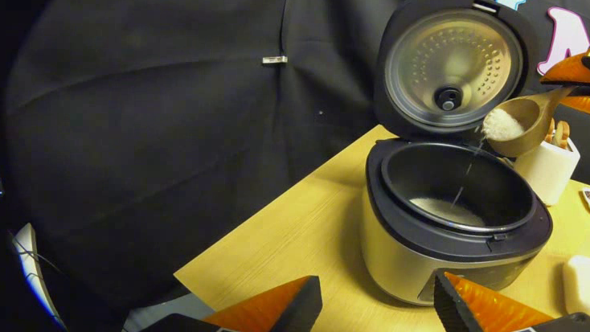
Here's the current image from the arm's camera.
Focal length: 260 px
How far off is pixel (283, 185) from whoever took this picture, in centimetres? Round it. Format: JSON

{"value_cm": 113}

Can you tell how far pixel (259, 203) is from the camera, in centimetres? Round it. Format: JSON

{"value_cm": 108}

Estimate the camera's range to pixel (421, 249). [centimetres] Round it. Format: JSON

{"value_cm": 19}

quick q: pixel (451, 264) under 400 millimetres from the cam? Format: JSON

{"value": true}

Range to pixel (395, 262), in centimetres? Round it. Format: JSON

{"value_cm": 22}

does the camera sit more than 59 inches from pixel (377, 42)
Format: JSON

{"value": false}

